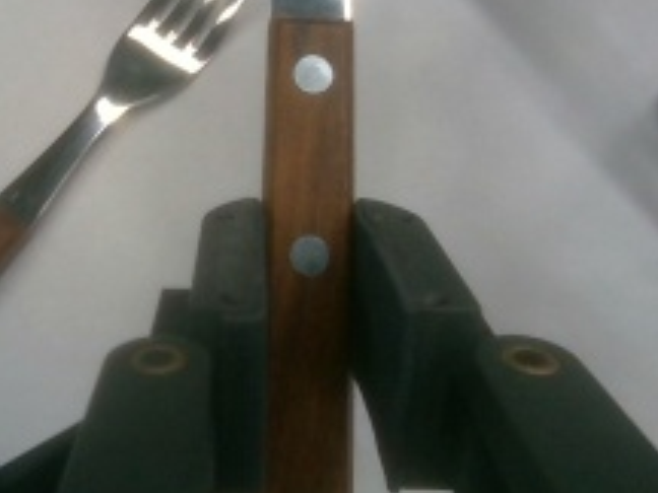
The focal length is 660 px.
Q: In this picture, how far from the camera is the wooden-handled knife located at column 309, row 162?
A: About 87 millimetres.
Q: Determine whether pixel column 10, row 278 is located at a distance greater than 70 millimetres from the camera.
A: Yes.
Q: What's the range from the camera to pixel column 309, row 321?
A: About 88 millimetres.
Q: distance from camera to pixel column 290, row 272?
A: About 87 millimetres.
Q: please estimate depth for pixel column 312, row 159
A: About 87 millimetres.
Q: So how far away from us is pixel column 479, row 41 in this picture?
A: About 187 millimetres.
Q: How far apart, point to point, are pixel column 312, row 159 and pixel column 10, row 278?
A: About 111 millimetres.
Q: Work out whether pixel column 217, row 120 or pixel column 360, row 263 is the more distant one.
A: Pixel column 217, row 120.
